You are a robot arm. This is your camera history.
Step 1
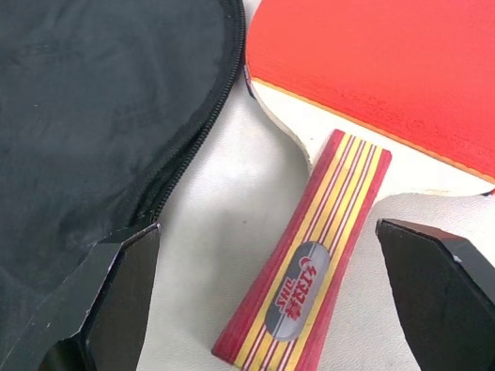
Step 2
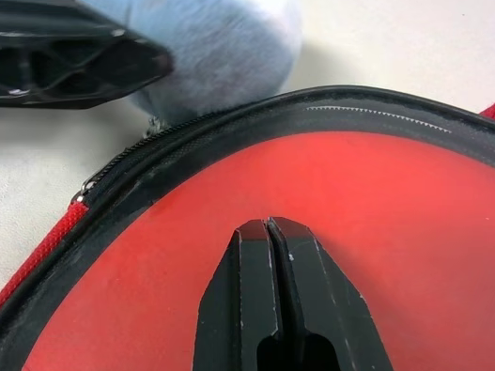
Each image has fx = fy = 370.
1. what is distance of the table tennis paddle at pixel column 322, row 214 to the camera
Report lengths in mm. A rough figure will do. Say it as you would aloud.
One hundred seventeen millimetres.
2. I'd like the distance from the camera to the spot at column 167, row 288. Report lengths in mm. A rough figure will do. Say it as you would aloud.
One hundred millimetres.
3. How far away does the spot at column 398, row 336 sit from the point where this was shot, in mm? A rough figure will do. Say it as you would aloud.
Ninety-seven millimetres.
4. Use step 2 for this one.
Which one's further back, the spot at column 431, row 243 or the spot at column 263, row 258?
The spot at column 431, row 243.
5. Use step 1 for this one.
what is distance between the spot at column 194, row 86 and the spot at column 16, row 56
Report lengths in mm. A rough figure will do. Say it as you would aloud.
Ninety-two millimetres.
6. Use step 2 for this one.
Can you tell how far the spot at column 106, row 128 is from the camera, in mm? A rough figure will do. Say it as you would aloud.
One hundred forty-eight millimetres.
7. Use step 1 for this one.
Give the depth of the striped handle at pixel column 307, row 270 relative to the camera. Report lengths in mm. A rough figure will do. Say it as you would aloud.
One hundred twenty-one millimetres.
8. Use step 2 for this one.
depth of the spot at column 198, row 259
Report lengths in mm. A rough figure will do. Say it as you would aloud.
One hundred five millimetres.
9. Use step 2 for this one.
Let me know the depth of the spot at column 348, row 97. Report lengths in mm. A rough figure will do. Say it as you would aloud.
One hundred thirty-five millimetres.
